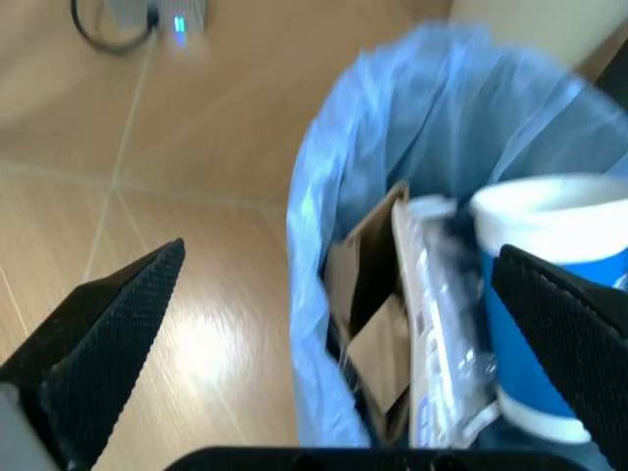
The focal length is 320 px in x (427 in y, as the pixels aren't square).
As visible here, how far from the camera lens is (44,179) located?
0.400 meters

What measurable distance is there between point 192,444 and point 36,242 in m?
0.261

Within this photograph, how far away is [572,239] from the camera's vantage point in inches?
6.01

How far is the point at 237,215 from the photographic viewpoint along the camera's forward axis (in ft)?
1.358

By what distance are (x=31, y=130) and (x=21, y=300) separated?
0.172 meters

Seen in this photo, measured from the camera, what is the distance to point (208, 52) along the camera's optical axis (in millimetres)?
476

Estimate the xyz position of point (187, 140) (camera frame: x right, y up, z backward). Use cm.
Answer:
(-16.8, 9.8, -43.4)

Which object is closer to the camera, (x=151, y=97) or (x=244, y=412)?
(x=244, y=412)

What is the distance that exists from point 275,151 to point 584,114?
333 mm

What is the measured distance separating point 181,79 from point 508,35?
0.443 metres

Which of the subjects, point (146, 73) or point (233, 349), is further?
point (146, 73)

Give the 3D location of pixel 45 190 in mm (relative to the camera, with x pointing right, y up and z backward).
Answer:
(-332, 43, -396)

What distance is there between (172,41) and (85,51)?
118mm

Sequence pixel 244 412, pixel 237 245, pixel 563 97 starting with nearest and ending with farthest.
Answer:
pixel 563 97
pixel 244 412
pixel 237 245

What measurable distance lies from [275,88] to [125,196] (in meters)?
0.232

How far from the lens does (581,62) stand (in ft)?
1.305

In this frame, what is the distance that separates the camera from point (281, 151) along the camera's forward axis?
0.443 m

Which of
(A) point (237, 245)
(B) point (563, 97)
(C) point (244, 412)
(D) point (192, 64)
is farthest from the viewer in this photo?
(D) point (192, 64)

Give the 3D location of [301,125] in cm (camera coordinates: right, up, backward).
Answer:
(-1.4, 12.0, -45.8)

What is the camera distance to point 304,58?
49.1cm

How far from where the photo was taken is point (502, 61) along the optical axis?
19.6 cm

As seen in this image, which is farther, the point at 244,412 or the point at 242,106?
the point at 242,106

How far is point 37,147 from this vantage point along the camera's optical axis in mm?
409
